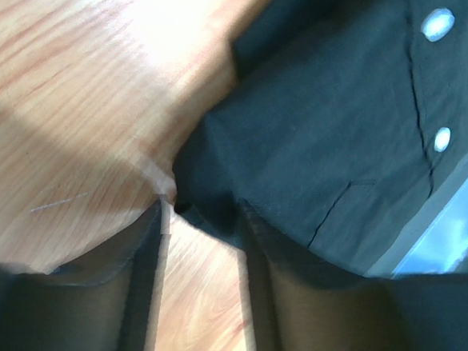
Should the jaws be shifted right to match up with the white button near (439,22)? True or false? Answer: true
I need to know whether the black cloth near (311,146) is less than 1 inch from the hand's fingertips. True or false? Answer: false
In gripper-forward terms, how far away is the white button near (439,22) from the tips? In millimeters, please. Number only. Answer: 74
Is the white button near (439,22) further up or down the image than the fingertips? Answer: up
